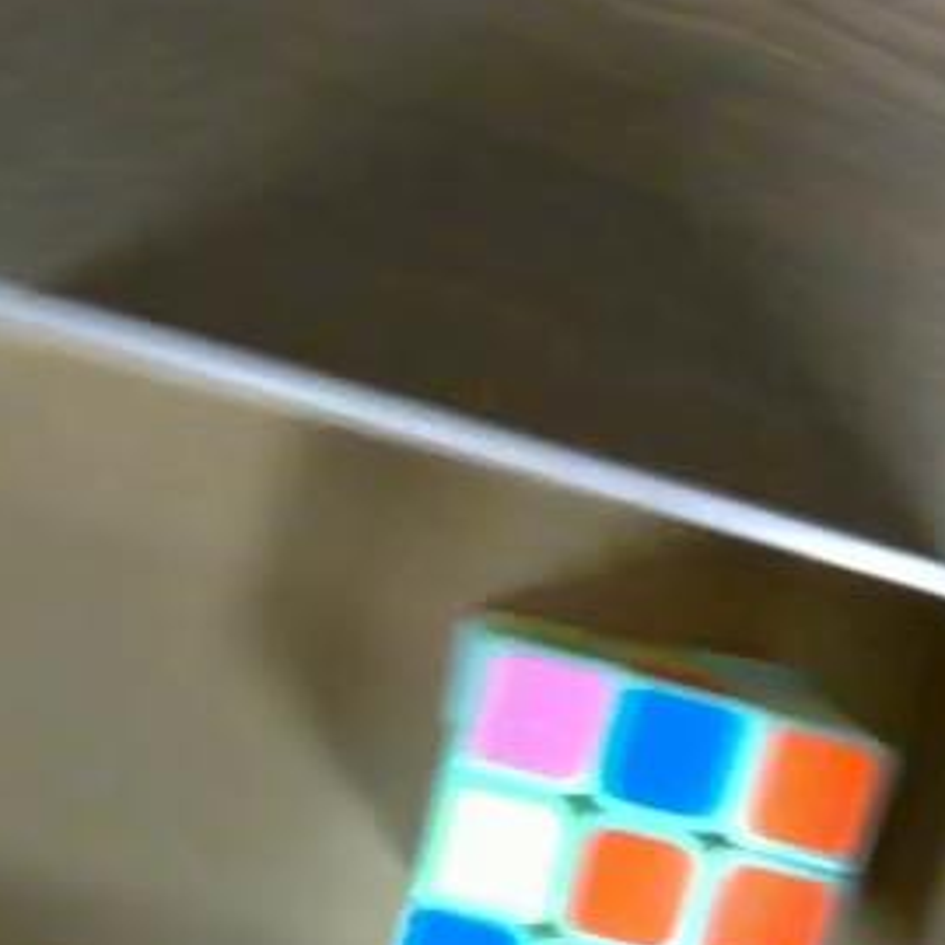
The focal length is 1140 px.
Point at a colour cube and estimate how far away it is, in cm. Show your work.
Position in the image: (663, 789)
Edges: (433, 810), (834, 910)
Size in pixels = sqrt((834 - 433)**2 + (910 - 810)**2) = 413 px
Real size ~ 5.7 cm
Depth = focal length * real size / size in pixels = 1140 * 5.7 / 413 = 15.7 cm
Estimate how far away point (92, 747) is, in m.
0.214
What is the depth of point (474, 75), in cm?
19.8
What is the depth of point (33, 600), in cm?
21.0
